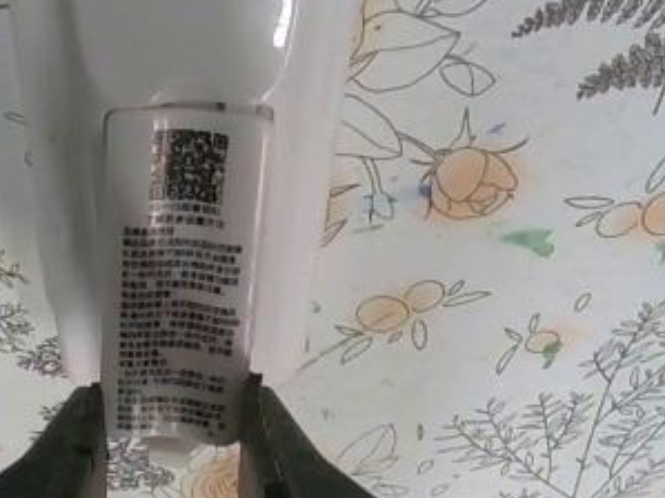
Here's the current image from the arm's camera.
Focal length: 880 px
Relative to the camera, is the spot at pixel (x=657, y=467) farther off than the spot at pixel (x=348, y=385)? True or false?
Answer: True
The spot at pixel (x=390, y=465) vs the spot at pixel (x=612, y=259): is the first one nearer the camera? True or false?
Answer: False
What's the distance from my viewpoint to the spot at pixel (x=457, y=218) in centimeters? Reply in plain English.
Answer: The range from the camera to the spot at pixel (x=457, y=218) is 18.1 cm.
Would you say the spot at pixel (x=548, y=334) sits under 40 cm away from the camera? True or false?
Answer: True
